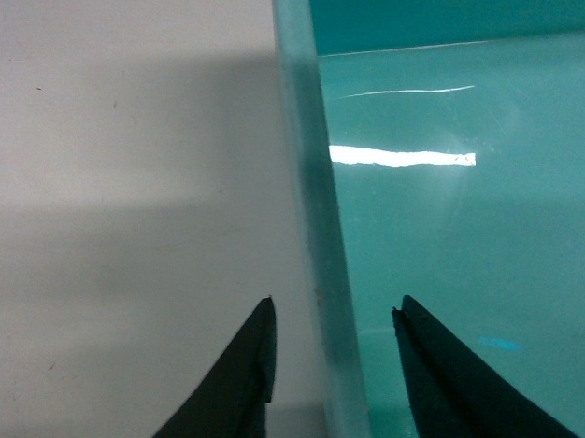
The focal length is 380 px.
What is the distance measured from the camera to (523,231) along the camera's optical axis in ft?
0.476

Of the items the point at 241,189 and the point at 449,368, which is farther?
the point at 241,189

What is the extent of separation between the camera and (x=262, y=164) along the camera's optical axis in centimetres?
15.4

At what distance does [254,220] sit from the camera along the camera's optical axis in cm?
15.1

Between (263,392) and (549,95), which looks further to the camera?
(549,95)

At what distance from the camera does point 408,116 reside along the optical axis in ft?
0.459

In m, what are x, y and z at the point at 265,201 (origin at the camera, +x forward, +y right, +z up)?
(0.152, -0.011, 0.007)

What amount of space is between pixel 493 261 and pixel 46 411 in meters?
0.171

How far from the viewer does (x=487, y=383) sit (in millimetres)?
67

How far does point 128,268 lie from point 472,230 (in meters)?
0.128

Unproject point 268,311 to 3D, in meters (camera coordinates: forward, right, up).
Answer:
(0.089, -0.006, -0.022)

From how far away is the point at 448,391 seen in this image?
74 mm

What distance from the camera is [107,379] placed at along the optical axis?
0.140m

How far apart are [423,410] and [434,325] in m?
0.021

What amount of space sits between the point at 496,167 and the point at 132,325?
150 mm

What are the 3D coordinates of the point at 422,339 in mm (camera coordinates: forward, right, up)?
(82, 29, -27)

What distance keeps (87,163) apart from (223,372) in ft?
0.388

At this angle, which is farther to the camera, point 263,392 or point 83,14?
point 83,14

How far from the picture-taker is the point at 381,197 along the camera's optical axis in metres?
0.138

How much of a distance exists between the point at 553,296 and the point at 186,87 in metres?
0.170

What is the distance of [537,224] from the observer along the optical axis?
0.478 ft
